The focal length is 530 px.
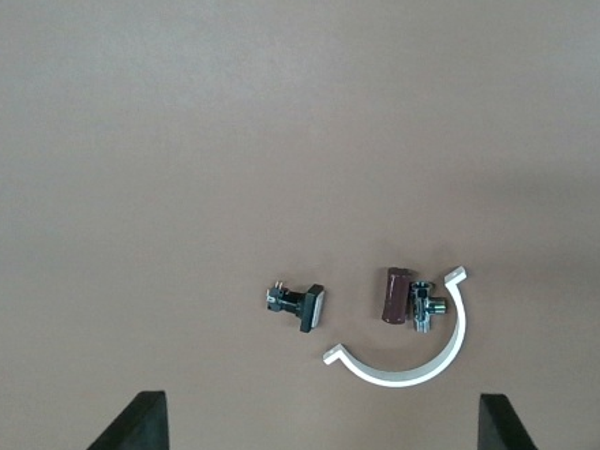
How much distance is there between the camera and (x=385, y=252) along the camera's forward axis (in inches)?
24.21

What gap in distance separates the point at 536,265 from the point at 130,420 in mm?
555

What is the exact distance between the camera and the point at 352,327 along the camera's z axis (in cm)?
64.1

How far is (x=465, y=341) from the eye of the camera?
0.62 m

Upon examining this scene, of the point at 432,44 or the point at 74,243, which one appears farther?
the point at 74,243

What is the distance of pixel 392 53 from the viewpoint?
56.6 cm

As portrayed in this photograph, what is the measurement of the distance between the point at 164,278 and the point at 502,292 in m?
0.41

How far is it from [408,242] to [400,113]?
147 millimetres

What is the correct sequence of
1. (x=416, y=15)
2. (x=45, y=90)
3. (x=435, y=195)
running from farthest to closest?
(x=45, y=90) → (x=435, y=195) → (x=416, y=15)

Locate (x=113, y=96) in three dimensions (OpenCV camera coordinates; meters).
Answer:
(-0.209, -0.146, 0.622)

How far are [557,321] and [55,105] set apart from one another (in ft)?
2.09

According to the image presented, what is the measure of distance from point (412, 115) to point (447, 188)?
0.303 feet

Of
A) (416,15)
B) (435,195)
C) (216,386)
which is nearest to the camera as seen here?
(416,15)

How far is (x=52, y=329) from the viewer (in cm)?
70.0

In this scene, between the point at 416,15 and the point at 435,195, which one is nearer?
the point at 416,15

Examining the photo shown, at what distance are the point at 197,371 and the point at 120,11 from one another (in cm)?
43.3

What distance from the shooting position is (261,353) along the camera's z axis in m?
0.67

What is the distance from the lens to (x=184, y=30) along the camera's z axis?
1.949 ft

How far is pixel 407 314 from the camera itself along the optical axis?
2.001 feet

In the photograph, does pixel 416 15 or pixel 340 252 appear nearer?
pixel 416 15

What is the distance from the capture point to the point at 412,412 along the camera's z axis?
2.146 ft

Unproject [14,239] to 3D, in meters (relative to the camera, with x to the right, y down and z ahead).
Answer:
(-0.345, 0.018, 0.680)

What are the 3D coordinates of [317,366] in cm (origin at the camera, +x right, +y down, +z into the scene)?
(2.2, 17.6, 65.9)
